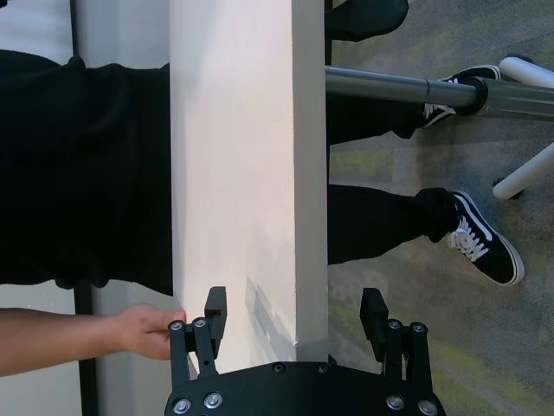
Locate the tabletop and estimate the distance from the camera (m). 251,172, 0.204 meters
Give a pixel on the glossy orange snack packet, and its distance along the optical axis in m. No glossy orange snack packet visible.
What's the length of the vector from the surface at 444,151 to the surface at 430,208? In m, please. 0.250 meters.
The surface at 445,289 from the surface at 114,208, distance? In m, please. 0.943 meters.
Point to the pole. 407,86
